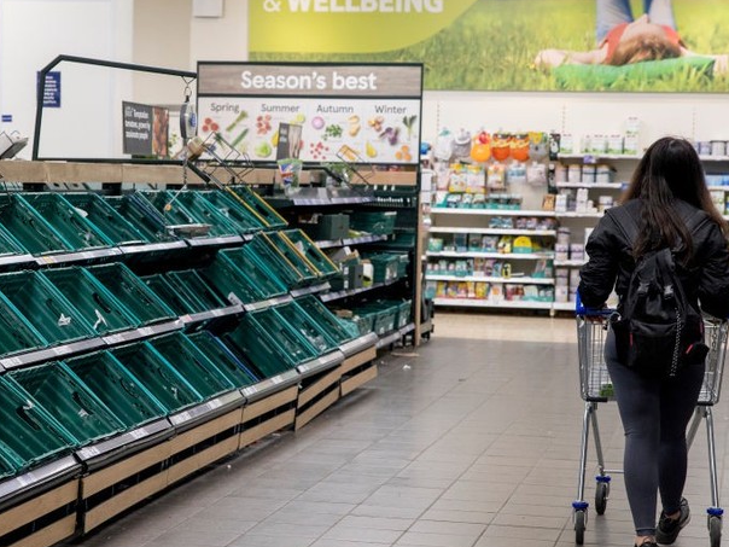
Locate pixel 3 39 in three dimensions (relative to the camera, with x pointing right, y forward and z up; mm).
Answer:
(-3204, 11707, 2077)

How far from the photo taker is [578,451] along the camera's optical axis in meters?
7.11

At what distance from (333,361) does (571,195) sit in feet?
28.5

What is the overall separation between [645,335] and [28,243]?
259 cm

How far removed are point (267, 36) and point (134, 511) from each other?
12.3 metres

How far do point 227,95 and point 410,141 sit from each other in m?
1.55

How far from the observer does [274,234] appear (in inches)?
323

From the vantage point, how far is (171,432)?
18.2 ft

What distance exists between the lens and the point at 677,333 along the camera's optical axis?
15.0 feet

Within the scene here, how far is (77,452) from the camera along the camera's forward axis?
475 centimetres

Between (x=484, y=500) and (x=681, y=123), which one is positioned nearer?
(x=484, y=500)

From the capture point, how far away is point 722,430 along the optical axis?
7.93 m

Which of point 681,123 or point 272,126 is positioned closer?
point 272,126

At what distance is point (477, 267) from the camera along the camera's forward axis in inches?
636

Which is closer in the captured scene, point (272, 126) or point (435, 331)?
point (272, 126)

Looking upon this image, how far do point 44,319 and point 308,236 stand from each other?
466 centimetres

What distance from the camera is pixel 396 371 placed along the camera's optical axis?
10.2m

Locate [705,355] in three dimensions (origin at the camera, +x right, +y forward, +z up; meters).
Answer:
(1.17, 4.66, -0.28)

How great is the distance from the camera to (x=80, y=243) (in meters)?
5.81

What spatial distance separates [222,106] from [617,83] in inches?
267

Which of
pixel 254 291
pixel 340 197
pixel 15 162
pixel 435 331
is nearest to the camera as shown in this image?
pixel 15 162

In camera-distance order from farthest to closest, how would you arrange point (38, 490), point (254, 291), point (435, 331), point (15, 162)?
point (435, 331), point (254, 291), point (15, 162), point (38, 490)

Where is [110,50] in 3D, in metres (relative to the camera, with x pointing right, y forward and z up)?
(-2.21, 11.54, 1.94)
